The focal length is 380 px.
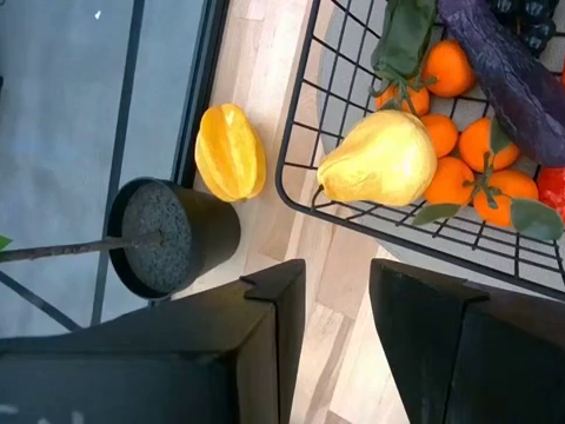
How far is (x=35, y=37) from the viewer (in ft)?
6.811

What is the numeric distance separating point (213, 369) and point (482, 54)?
0.310 meters

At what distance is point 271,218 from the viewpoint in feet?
1.451

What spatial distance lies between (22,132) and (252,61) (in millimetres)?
2286

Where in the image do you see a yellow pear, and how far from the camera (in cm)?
(394, 159), 27.9 cm

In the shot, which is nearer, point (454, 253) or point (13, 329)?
point (454, 253)

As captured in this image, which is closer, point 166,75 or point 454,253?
point 454,253

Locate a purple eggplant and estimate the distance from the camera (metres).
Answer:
(524, 83), 0.257 metres

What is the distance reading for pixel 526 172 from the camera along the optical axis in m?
0.305

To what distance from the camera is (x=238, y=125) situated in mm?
410

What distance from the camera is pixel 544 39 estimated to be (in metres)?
0.278

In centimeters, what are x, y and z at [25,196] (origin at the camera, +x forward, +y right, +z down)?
(219.8, -143.7, -8.9)

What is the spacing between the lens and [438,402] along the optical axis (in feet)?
0.215

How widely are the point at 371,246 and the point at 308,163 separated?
0.106 metres

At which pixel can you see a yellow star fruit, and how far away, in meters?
(231, 154), 0.414 meters

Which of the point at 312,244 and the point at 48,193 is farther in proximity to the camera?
the point at 48,193

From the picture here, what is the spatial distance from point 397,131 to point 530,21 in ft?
0.442

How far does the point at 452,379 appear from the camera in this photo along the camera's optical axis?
0.200 ft

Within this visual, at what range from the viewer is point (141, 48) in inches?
65.62

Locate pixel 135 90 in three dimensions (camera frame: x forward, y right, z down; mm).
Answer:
(1696, -638, -532)
